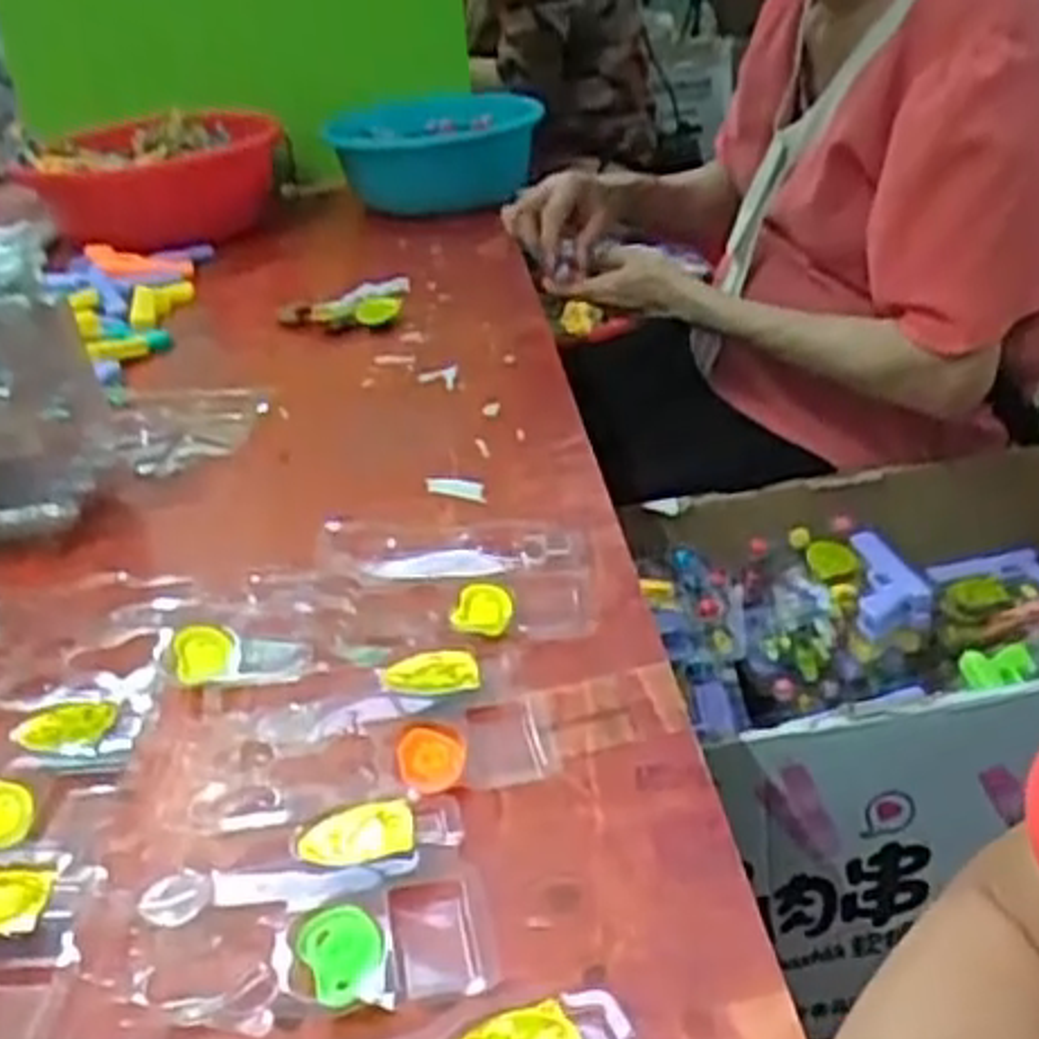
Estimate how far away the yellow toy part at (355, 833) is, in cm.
57.8
